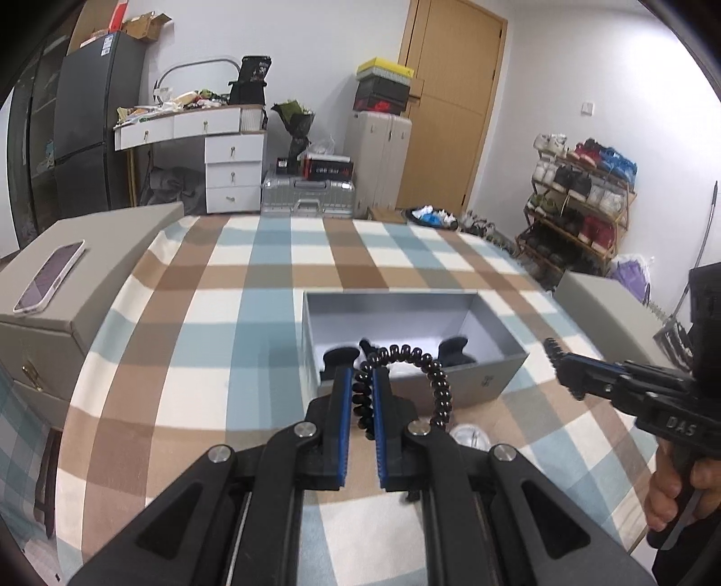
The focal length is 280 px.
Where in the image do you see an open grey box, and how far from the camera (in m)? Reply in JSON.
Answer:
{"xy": [500, 374], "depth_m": 0.216}

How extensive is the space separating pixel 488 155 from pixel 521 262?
1138 millimetres

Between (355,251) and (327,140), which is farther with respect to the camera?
(327,140)

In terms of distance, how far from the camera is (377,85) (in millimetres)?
1245

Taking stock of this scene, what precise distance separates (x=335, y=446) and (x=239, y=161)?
5.289 feet

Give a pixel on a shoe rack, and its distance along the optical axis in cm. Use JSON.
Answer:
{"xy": [581, 199], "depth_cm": 102.9}

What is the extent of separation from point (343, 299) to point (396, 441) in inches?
6.91

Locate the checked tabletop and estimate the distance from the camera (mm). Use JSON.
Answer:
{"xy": [189, 325], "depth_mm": 260}

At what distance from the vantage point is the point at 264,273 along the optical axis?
0.362 metres

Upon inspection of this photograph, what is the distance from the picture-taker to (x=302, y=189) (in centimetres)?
126.1

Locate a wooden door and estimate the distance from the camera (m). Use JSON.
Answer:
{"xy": [451, 99], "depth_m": 1.673}

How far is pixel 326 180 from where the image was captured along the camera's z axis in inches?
50.63

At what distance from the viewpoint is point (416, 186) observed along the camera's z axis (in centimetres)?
210.5

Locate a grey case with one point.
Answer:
(41, 343)

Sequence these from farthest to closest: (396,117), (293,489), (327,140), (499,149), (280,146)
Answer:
(499,149) > (280,146) > (327,140) > (396,117) > (293,489)

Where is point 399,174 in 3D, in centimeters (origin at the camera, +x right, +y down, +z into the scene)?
(22.9, -80.4, 153.0)

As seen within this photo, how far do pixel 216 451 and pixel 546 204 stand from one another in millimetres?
1824

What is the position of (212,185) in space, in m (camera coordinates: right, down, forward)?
(-0.849, -0.700, 1.312)

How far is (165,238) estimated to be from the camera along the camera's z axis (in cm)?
35.7

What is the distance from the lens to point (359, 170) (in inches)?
57.07

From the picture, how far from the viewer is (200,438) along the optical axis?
16.9 cm

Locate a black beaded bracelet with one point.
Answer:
(431, 365)

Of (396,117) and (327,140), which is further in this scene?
(327,140)
